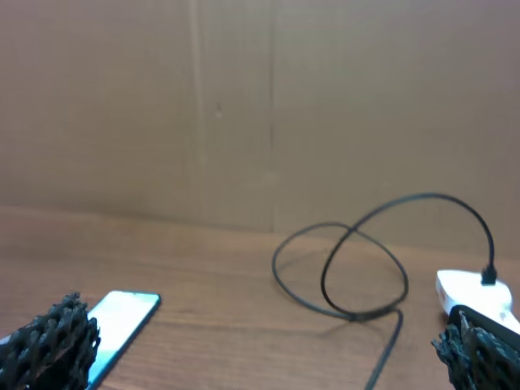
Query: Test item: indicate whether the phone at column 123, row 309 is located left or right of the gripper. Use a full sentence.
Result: Horizontally, the phone at column 123, row 309 is offset from the gripper to the left.
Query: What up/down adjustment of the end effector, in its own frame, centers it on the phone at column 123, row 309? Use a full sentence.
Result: The TCP, moving up or down in the gripper's own frame to center on the phone at column 123, row 309, needs to go 242 mm down.
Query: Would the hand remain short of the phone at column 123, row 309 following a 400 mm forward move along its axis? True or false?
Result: false
